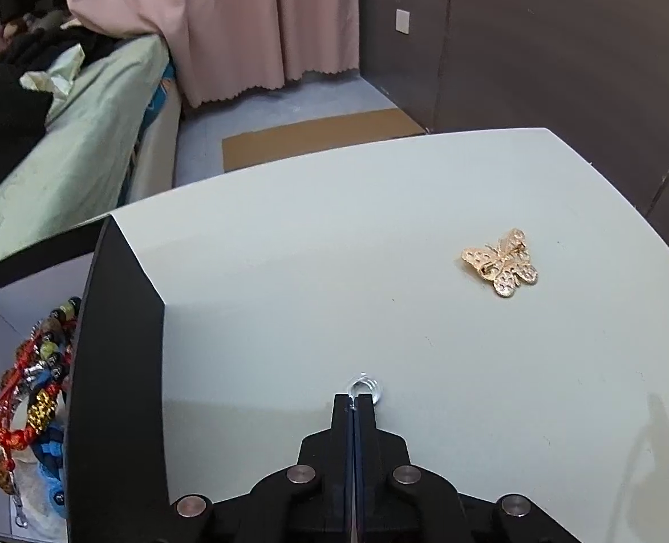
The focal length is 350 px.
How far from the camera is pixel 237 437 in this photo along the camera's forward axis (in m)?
0.113

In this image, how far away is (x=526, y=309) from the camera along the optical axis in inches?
5.61

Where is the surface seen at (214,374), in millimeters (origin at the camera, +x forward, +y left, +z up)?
(130, 48, -40)

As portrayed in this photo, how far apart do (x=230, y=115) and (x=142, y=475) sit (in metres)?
1.407

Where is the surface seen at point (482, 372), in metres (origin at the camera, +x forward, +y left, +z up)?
(0.125, -0.058, -0.039)

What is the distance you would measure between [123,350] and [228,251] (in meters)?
0.081

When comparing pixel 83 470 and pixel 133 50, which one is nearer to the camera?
pixel 83 470

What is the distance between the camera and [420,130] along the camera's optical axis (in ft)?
3.596

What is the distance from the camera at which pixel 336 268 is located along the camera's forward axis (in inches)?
6.37

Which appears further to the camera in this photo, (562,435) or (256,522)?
(562,435)

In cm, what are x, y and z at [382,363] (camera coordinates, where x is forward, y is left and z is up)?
(13.1, -1.8, -3.5)

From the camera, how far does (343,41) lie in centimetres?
127.2

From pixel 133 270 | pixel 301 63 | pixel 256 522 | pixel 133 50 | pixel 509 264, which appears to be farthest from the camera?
pixel 301 63

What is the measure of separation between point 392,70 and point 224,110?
68.0 cm

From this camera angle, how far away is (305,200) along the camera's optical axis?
0.195 m

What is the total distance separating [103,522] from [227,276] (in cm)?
12.1

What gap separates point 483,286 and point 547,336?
3.8 cm

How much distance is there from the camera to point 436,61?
89.2 centimetres

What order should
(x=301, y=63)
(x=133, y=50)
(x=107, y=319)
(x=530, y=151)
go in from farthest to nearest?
(x=301, y=63) > (x=133, y=50) > (x=530, y=151) > (x=107, y=319)

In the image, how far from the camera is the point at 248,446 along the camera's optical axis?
111mm

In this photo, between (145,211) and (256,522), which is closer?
(256,522)

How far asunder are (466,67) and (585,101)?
39.5 cm

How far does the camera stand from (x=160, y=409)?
0.389 ft
